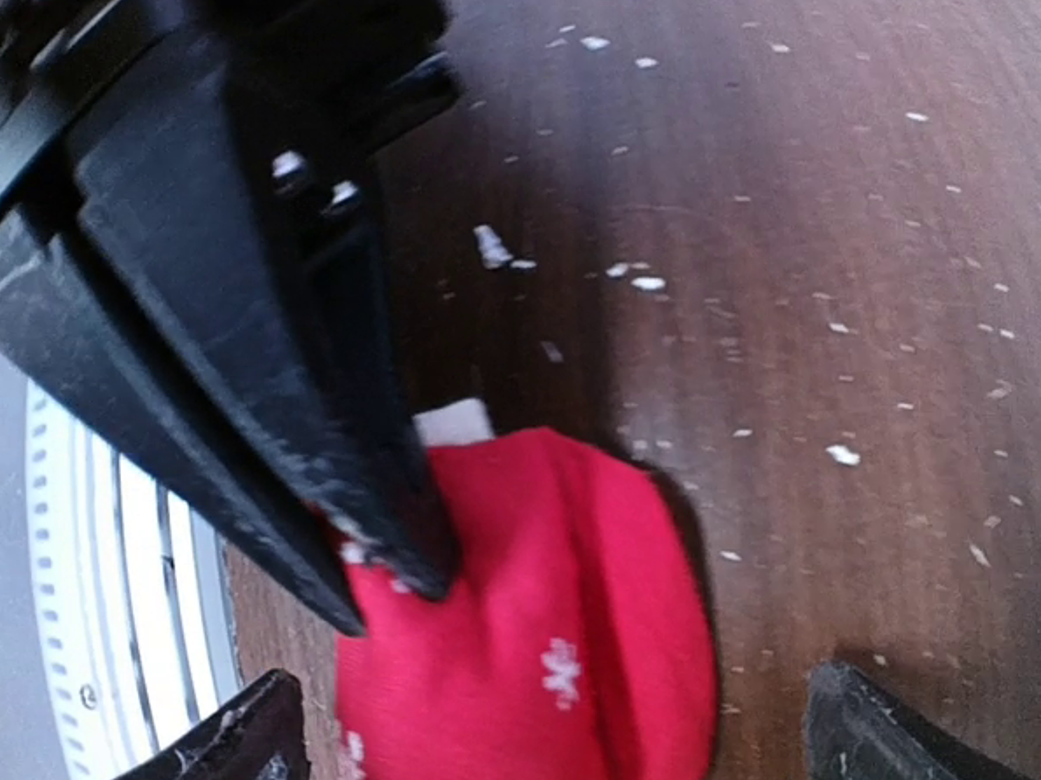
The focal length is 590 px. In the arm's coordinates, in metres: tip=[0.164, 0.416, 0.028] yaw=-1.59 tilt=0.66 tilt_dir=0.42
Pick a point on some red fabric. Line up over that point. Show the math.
Red fabric: pixel (546, 693)
Where the gripper would land: (558, 711)
Offset right in the picture ~ 0.002 m
Offset up in the picture ~ 0.007 m
Picture right, in the arm's axes = (cos(yaw), sin(yaw)) = (cos(-1.59), sin(-1.59)) = (-0.019, -1.000)
Picture up, in the arm's axes = (-sin(yaw), cos(yaw)) = (1.000, -0.019)
Move = offset right * picture right + offset up * picture up = 0.002 * (-0.019, -1.000) + 0.007 * (1.000, -0.019) = (0.007, -0.002) m
New position = tip + move = (0.164, 0.416) + (0.007, -0.002) = (0.171, 0.414) m
Length of the move = sqrt(0.007**2 + (-0.002)**2) = 0.007 m
Already lined up (within 0.02 m)? 0.007 < 0.02, so yes
